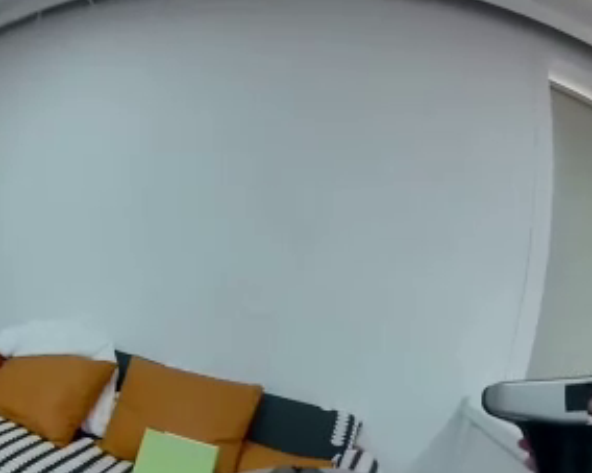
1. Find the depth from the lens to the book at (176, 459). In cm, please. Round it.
about 73 centimeters
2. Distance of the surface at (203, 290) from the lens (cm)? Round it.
about 121 centimeters
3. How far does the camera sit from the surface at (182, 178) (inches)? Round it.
about 53 inches
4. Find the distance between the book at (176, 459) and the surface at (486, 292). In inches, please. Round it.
about 49 inches
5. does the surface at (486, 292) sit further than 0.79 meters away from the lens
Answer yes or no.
yes
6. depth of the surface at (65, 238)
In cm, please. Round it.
about 134 centimeters
